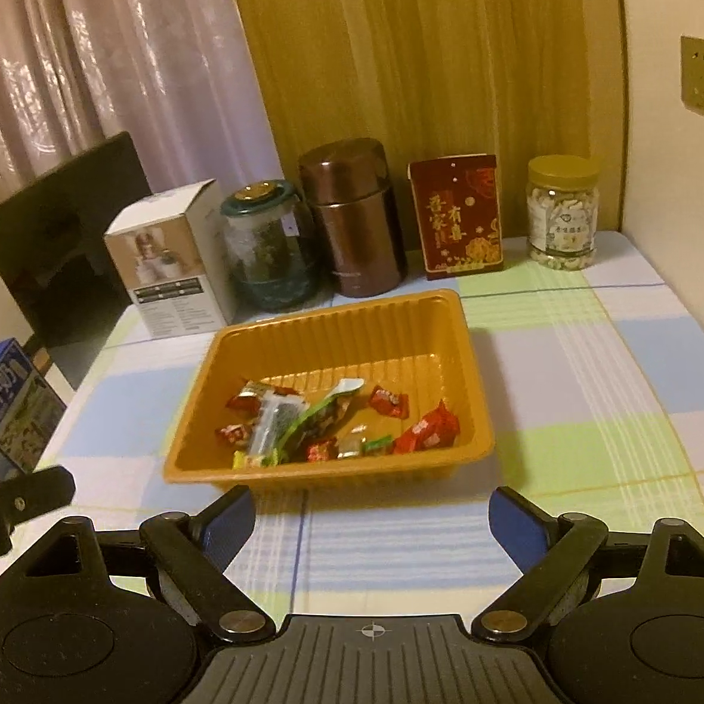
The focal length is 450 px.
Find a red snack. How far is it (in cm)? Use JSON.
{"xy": [395, 405], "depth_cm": 42.6}
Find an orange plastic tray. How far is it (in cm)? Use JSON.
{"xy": [411, 346], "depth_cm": 47.6}
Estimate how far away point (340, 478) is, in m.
0.360
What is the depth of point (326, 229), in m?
0.535
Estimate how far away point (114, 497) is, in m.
0.412
